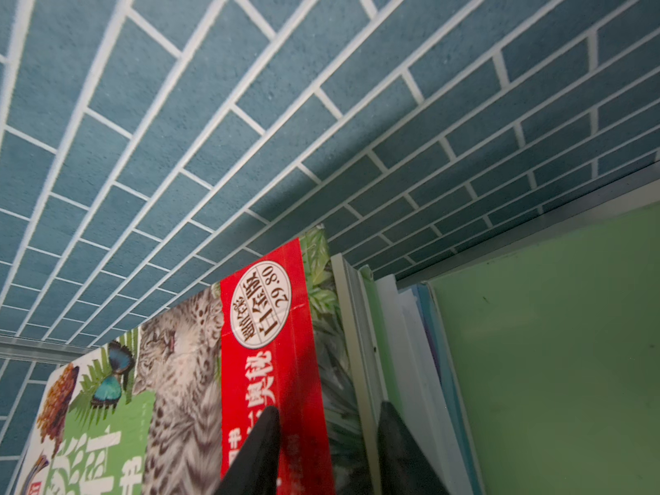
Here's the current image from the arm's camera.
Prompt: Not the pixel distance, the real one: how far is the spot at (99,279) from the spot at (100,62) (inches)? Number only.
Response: 13

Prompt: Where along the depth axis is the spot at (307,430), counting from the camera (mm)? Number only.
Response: 87

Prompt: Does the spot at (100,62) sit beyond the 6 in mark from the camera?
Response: yep

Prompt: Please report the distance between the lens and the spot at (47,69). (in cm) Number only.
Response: 21

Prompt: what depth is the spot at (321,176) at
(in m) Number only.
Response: 0.32

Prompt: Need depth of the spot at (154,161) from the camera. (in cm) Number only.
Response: 28

